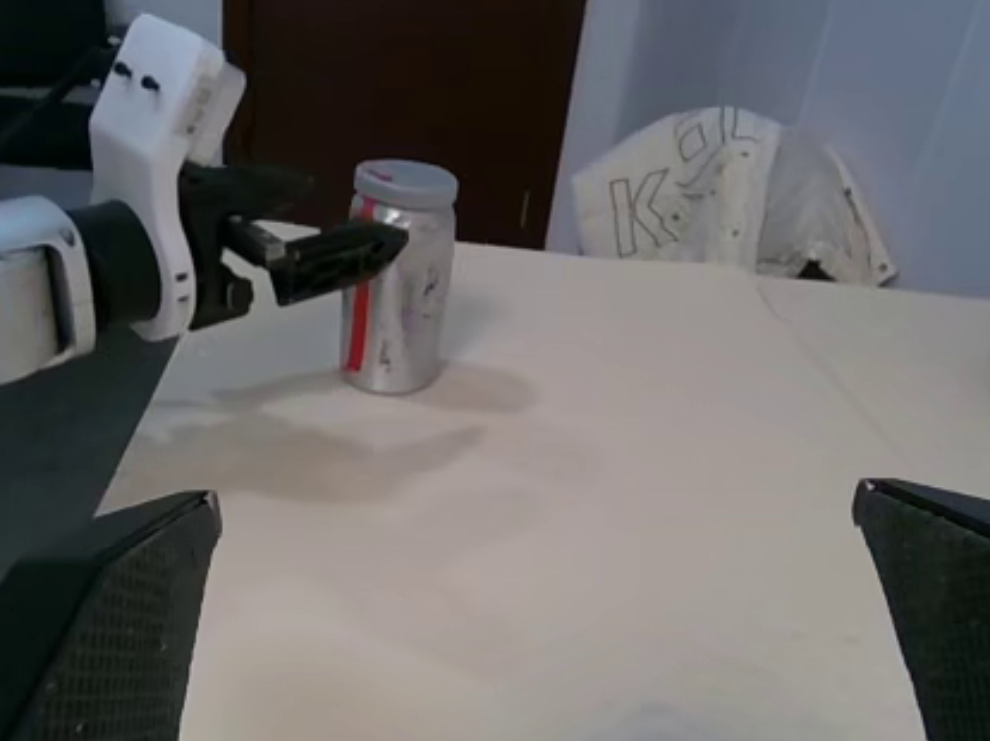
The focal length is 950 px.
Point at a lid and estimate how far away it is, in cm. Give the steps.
Pixel: (398, 182)
Endpoints: (357, 177), (457, 191)
Size in the image = √((457 − 357)² + (191 − 177)²) = 101 px
Real size ≈ 4.9 cm
Distance from the camera = focal length × real size / size in the image = 950 × 4.9 / 101 = 46.1 cm
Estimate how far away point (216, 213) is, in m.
0.386
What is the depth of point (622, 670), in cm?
34.3
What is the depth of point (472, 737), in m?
0.303
